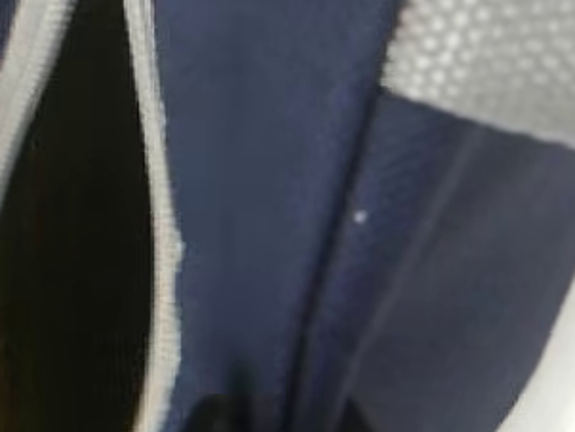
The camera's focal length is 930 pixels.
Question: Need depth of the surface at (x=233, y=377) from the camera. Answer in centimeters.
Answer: 10.8 cm

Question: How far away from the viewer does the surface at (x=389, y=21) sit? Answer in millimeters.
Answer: 92 mm

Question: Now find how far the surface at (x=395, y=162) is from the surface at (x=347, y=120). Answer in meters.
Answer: 0.007 m

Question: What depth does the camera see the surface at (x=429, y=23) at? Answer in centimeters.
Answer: 9.3 cm

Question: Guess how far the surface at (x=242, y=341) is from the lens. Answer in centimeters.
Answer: 10.6 cm

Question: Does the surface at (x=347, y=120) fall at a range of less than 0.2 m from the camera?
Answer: yes

